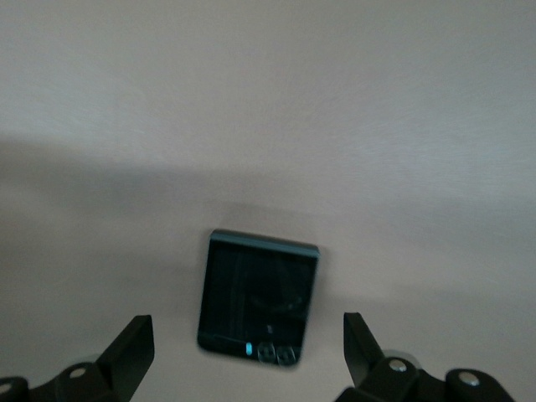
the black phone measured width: 6.8 cm
